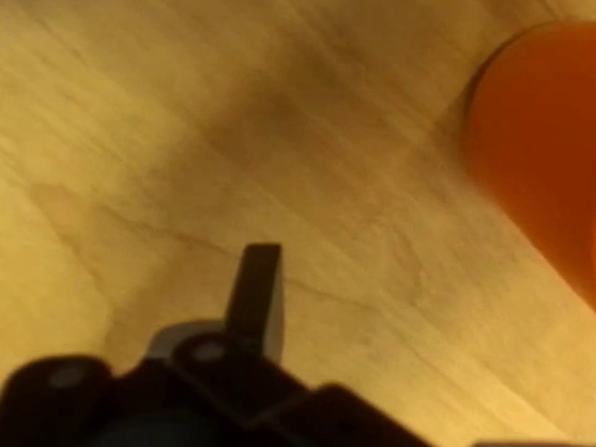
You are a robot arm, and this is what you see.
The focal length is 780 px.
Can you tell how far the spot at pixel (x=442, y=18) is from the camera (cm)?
Approx. 21.0 cm.
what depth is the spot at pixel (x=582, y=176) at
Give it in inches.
Approx. 5.9 in.
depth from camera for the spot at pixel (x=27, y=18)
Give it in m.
Approx. 0.189 m.
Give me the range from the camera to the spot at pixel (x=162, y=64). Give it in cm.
Approx. 19.9 cm.
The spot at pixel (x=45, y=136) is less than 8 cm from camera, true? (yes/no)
No.
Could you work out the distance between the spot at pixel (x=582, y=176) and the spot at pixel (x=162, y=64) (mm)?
Approx. 107 mm.
